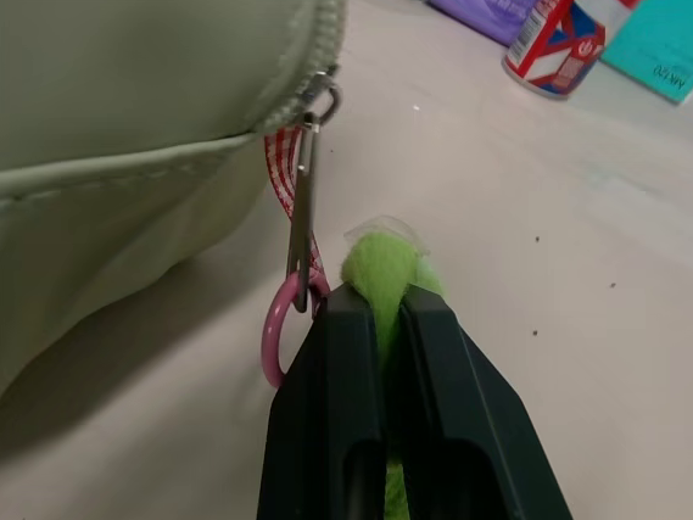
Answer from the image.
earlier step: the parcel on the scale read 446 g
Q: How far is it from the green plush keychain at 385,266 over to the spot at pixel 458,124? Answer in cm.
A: 20.7 centimetres
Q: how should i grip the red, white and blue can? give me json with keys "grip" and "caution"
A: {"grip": "close gently around the sides of the can", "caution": "don't squeeze hard, it could dent, and keep it level in case it's open"}
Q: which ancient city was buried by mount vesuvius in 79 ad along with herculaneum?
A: pompeii
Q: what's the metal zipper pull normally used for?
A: opening and closing a zipper
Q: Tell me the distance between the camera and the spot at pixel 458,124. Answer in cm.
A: 27.0 centimetres
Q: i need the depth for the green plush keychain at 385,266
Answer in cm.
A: 8.6 centimetres
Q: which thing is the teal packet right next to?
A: it's right next to the red, white and blue can.
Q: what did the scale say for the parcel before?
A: the scale read 446 g for the parcel.
